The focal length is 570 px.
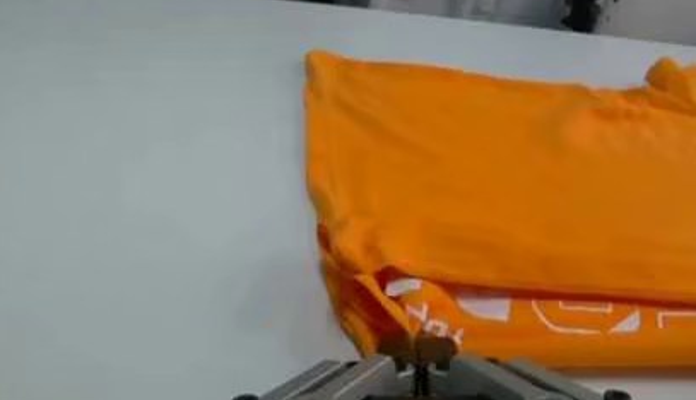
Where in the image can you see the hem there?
(519,347)

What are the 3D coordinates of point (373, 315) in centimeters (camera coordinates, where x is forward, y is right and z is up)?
(24.6, 1.2, -5.1)

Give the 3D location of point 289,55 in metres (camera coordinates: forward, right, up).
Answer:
(0.477, -0.048, 0.120)

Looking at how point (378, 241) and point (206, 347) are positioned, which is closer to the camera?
point (206, 347)

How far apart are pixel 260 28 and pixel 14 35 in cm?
19.2

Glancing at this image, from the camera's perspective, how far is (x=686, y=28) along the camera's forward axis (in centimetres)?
201.8

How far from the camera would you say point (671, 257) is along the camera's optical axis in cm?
30.5

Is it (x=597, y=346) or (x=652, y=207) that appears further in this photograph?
(x=652, y=207)

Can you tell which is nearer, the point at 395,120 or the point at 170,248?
the point at 170,248

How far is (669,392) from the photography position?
230mm

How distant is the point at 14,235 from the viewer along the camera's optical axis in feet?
0.87

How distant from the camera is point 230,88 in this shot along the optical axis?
0.41 meters

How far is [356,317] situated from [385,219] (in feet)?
0.25

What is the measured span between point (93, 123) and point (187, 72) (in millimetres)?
95

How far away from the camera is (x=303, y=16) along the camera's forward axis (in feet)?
1.84

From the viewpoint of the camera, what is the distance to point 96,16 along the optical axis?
49.4cm

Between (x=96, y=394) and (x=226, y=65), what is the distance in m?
0.30

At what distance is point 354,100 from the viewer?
0.41 m
